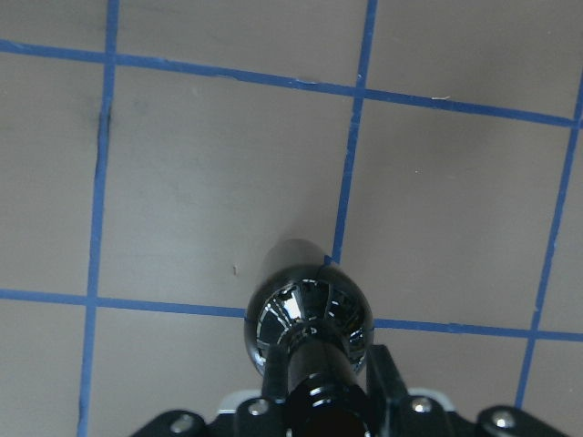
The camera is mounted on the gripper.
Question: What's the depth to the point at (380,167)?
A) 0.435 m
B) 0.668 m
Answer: A

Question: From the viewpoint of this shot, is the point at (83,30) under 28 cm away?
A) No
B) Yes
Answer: A

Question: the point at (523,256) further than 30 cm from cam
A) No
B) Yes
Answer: B

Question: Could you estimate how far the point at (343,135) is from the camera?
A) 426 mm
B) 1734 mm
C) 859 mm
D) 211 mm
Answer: A

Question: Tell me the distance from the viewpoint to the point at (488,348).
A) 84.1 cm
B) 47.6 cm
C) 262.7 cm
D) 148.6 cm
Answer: B

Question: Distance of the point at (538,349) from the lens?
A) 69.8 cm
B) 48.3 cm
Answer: B

